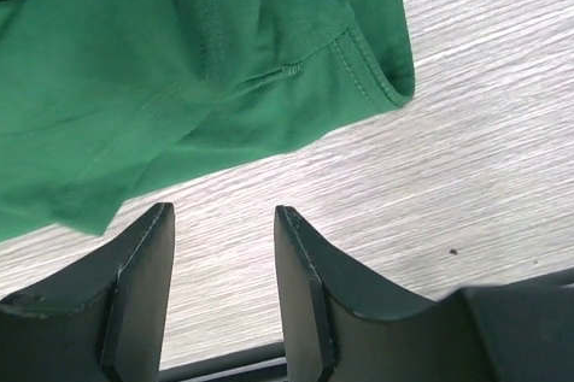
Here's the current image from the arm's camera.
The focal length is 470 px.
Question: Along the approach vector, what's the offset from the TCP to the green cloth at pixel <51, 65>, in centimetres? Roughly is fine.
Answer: 4 cm

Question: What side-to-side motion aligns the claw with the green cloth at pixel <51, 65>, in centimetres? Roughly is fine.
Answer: 6 cm left

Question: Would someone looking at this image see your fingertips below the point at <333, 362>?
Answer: no

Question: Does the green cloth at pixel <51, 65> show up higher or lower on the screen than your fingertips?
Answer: higher

